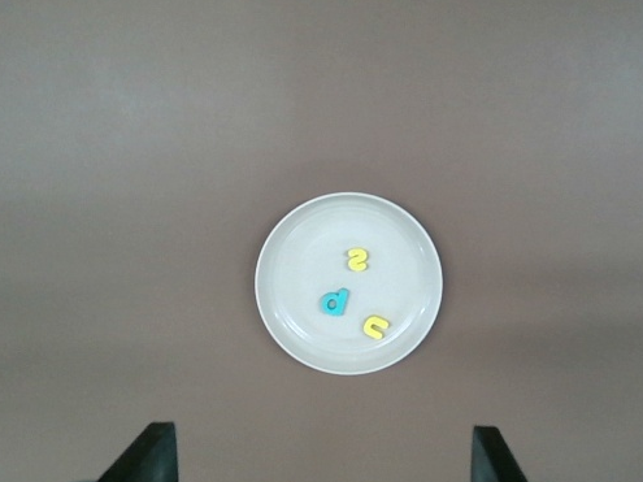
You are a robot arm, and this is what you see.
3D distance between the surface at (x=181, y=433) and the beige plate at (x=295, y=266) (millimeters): 245
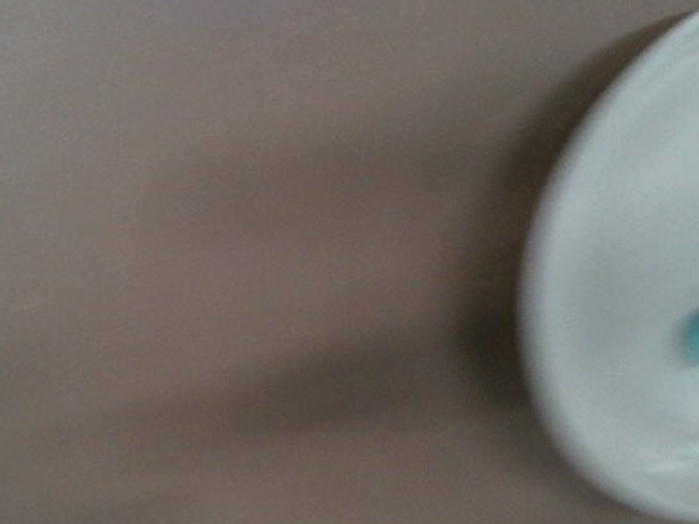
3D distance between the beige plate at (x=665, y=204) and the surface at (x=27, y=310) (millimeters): 229
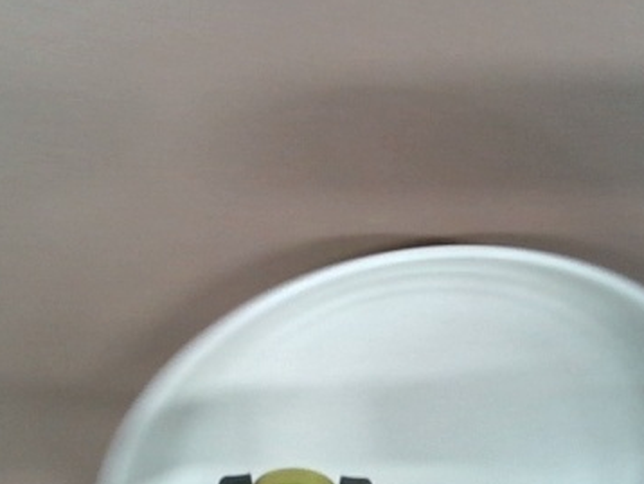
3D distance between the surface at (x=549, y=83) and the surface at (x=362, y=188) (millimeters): 57
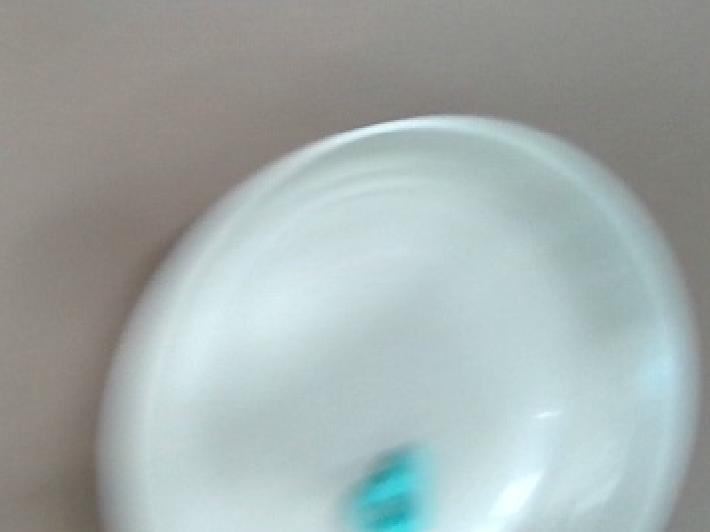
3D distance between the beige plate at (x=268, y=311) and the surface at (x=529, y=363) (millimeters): 98
